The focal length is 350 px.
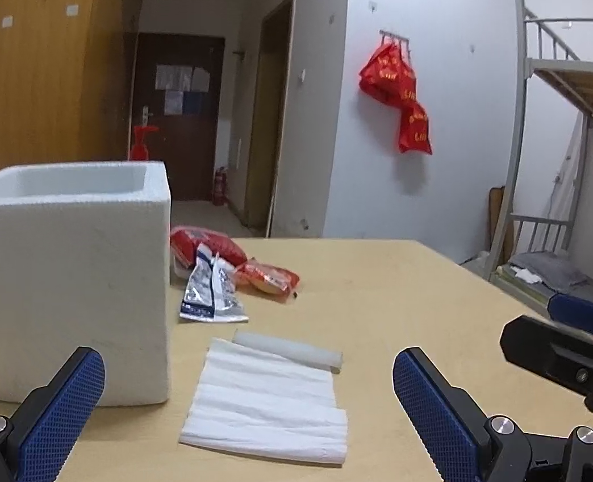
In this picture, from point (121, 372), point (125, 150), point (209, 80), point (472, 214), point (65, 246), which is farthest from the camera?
point (209, 80)

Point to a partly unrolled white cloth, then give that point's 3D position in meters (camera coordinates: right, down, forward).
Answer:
[268, 398], at (-0.020, 0.128, 0.263)

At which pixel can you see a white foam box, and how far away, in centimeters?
[57,273], 17.3 centimeters

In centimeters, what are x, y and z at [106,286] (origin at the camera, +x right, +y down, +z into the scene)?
(-11.4, 2.7, 18.8)

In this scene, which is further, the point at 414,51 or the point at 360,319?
the point at 414,51

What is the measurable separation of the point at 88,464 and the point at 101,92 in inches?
87.42

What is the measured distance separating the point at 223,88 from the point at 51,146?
2896 mm

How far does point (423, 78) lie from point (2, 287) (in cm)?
214.0

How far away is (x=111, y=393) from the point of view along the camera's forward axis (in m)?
0.213

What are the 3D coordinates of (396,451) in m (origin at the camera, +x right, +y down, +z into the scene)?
(0.081, 0.157, 0.223)

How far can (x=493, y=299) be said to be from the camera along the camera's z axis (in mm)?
527

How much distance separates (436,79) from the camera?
1.843m

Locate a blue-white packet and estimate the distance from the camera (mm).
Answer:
(211, 293), 391 mm

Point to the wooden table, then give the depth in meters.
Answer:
(388, 296), 0.491 meters

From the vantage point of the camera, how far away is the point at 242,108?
348.6 centimetres

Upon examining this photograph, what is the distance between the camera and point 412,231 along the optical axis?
2.111m

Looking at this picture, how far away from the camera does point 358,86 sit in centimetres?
169.2

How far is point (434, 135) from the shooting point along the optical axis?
1.954 m

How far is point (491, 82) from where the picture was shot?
2.010m

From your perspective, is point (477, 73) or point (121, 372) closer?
point (121, 372)

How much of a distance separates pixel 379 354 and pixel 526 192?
245.6cm
